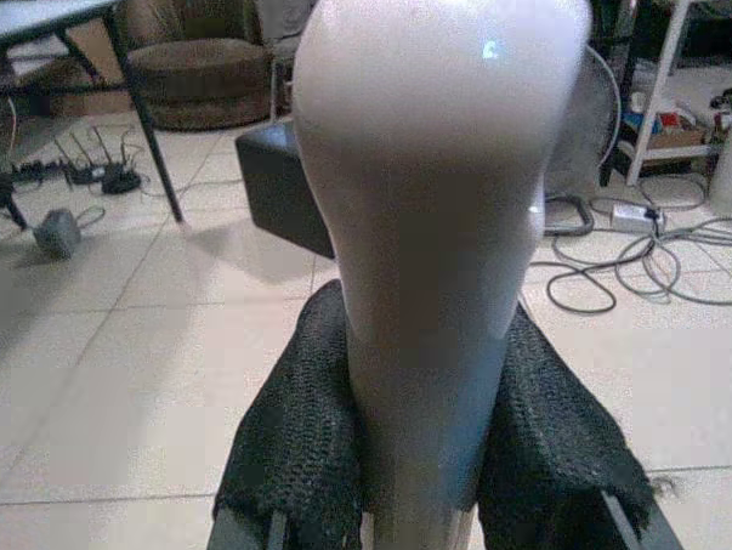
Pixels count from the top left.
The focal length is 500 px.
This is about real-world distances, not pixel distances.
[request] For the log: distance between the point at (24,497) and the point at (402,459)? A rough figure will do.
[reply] Approximately 1029mm
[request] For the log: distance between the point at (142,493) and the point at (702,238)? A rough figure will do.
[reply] Approximately 1429mm
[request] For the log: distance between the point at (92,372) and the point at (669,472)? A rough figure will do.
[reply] Approximately 1109mm
